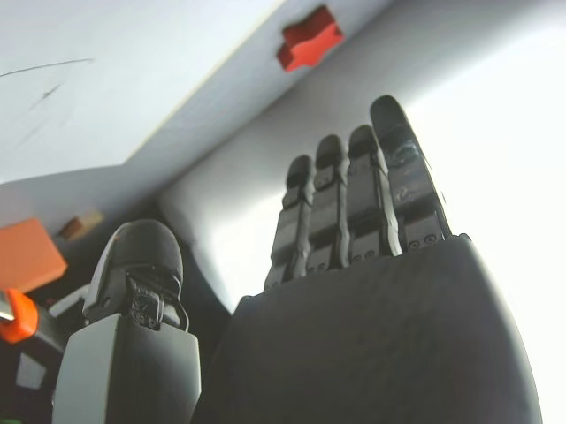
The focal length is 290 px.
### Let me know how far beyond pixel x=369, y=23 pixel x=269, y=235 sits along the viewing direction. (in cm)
13.3 cm

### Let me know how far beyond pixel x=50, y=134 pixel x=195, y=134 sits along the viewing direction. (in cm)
15.3 cm

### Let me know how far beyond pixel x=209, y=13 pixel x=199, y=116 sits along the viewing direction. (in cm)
13.0 cm

